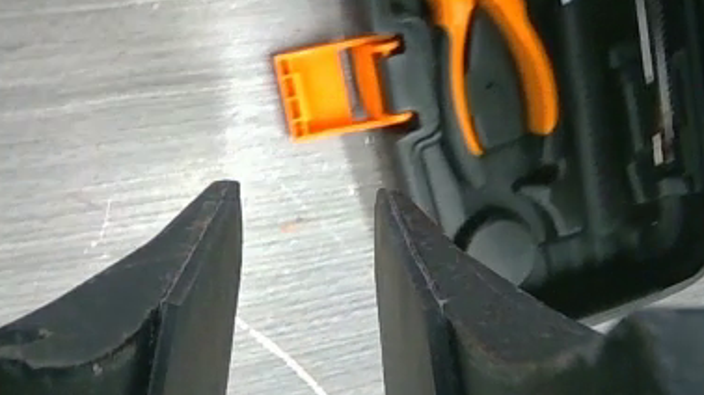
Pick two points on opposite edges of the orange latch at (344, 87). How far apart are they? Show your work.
True span ≈ 4.0 cm
Opposite edges: (282, 99), (381, 80)
Apparent span = √((381 − 282)² + (99 − 80)²) = 101 px
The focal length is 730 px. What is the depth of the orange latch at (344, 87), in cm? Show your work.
Distance = focal length × true span / apparent span = 730 × 4.0 / 101 = 28.9 cm
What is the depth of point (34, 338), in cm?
7.2
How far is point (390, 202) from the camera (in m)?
0.132
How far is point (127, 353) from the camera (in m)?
0.066
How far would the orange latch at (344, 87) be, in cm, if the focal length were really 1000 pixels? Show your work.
Distance = focal length × true span / apparent span = 1000 × 4.0 / 101 = 39.6 cm
